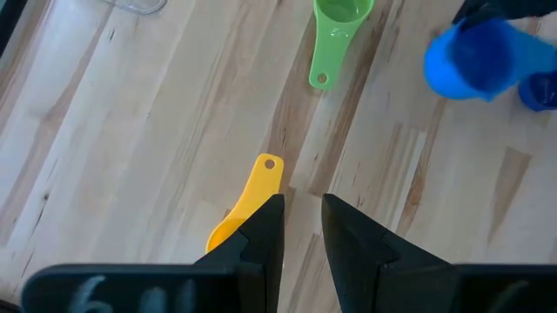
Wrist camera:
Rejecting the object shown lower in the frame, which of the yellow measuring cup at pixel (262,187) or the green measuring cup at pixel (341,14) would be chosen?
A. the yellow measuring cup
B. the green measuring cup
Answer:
B
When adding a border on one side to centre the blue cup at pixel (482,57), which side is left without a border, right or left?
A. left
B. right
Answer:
A
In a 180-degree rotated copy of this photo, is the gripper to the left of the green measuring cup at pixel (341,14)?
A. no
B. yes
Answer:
A
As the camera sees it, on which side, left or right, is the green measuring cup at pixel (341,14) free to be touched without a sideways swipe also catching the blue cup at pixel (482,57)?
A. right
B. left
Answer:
B
